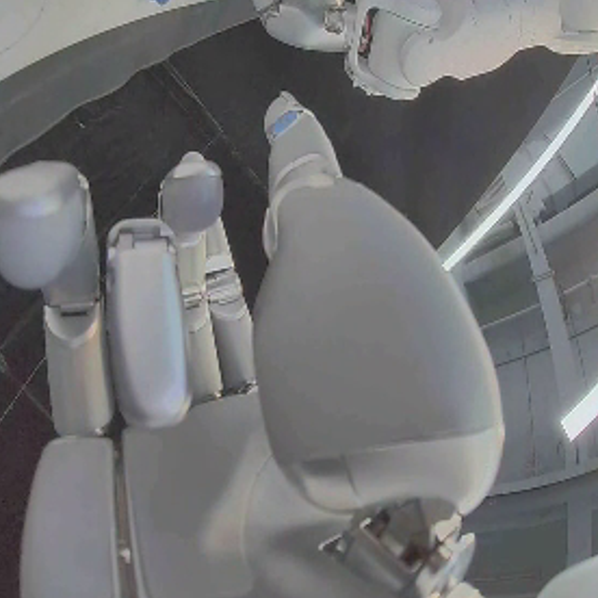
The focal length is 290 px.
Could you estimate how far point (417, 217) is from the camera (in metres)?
1.088

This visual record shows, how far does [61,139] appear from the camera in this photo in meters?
0.473

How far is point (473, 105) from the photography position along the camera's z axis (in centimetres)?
86.7

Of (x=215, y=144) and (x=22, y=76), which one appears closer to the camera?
(x=22, y=76)

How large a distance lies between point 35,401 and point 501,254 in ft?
10.397

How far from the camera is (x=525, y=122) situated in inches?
37.25

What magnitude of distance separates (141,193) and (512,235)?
2885 millimetres

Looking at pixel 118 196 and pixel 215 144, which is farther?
pixel 215 144

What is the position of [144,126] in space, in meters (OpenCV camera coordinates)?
(-0.406, -0.347, 0.630)

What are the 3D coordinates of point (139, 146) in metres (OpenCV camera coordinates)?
(-0.412, -0.302, 0.632)

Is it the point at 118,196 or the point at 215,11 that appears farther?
the point at 118,196

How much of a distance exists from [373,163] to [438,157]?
0.897 ft

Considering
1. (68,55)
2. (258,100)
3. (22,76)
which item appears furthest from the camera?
(258,100)

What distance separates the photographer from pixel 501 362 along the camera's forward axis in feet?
7.778

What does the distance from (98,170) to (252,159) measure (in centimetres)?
45.5

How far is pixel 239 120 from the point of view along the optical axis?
0.771 m

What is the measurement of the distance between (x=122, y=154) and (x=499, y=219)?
270.1 cm

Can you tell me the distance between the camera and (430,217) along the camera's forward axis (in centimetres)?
111.1

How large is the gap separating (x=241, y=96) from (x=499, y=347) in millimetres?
2752

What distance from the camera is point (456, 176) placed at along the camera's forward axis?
3.364ft

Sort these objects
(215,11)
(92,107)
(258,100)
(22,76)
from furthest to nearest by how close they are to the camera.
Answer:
(258,100) → (92,107) → (215,11) → (22,76)

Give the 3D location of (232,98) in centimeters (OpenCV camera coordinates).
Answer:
(-18.7, -45.5, 73.1)

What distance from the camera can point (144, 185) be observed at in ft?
2.154
